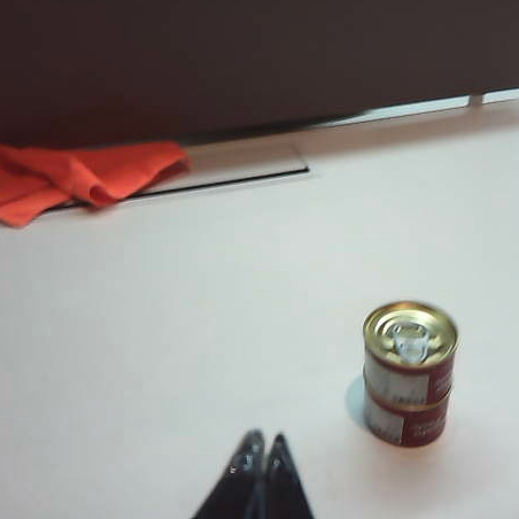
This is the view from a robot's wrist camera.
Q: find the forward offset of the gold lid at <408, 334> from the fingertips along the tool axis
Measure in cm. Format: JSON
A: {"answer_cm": 17.6}
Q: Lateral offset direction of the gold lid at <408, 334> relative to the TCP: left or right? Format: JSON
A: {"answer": "right"}
